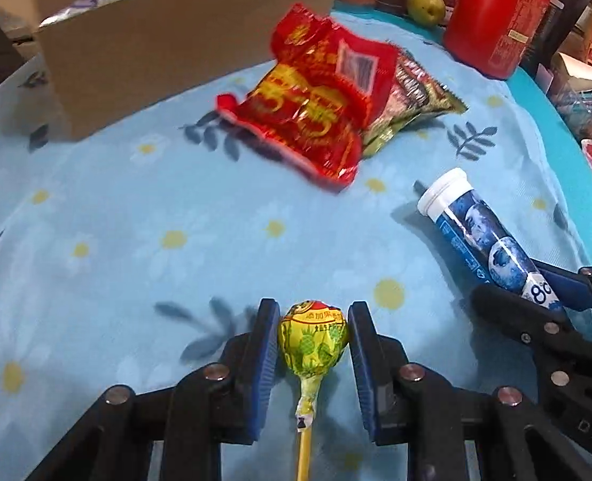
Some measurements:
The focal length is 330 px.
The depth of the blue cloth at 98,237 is 14 centimeters.
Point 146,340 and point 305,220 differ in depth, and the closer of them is point 146,340.
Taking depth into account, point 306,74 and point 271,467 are 19 centimeters apart.
